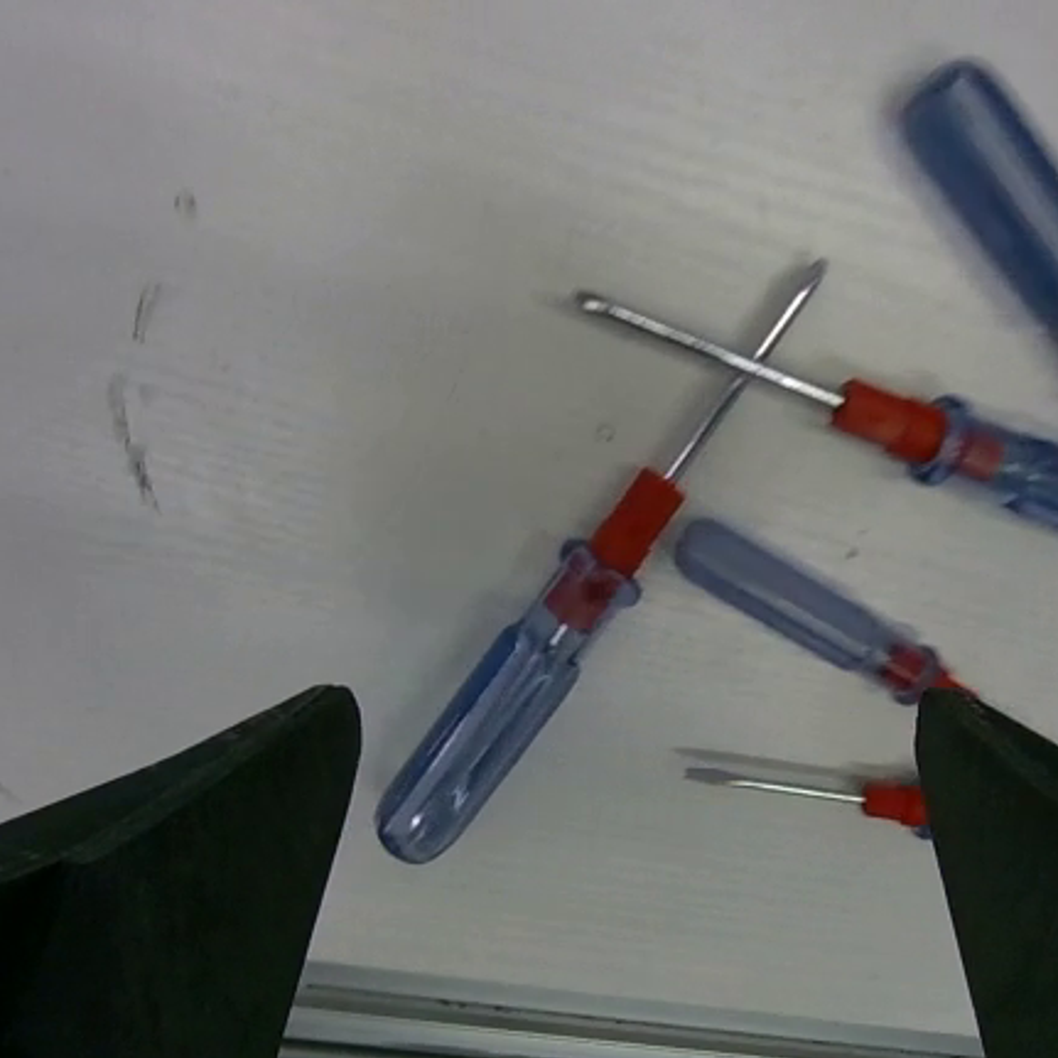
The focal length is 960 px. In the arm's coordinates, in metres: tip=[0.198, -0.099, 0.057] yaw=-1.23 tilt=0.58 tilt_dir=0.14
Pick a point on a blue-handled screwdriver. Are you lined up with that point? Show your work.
Blue-handled screwdriver: at (521, 681)
Going straight down, the gripper lands at: (609, 595)
Gap right in the image ≈ -0.019 m
Gap up in the image ≈ -0.019 m
Image right, in the arm's axes = (cos(yaw), sin(yaw)) = (cos(-1.23), sin(-1.23)) = (0.334, -0.942)
Image up, in the arm's axes = (-sin(yaw), cos(yaw)) = (0.942, 0.334)
Move = gap right × image right + gap up × image up = -0.019 × (0.334, -0.942) + (-0.019) × (0.942, 0.334) = (-0.024, 0.012) m
Goal = tip + move = (0.198, -0.099) + (-0.024, 0.012) = (0.174, -0.087) m
Length of the move = √((-0.024)² + 0.012²) = 0.027 m
Lined up (within 0.02 m)? 0.027 ≥ 0.02, so no
